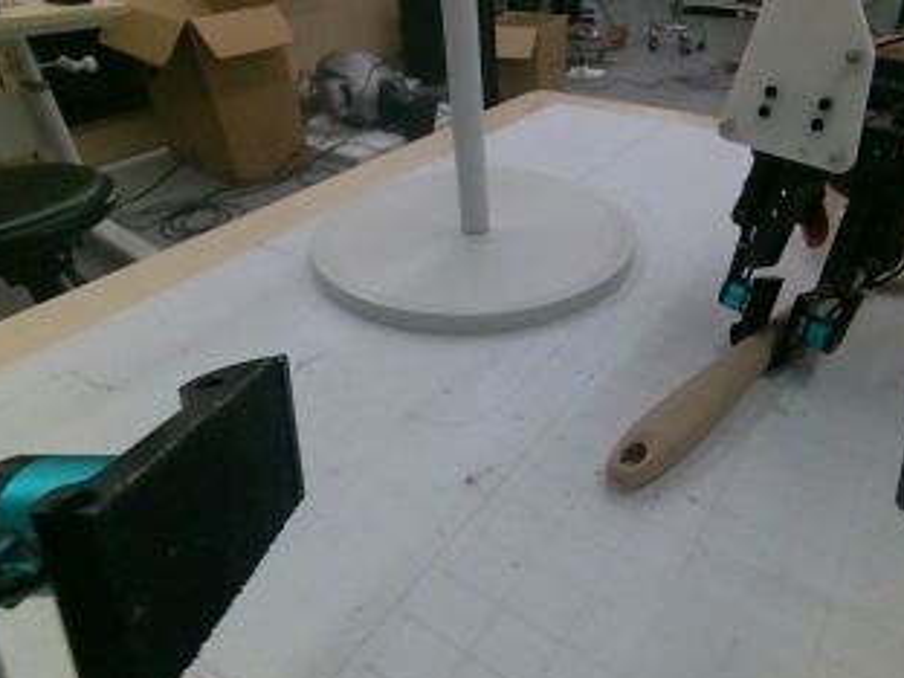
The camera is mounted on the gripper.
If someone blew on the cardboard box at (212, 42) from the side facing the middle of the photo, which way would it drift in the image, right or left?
left
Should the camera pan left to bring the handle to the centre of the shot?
no
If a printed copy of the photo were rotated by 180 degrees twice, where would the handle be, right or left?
right
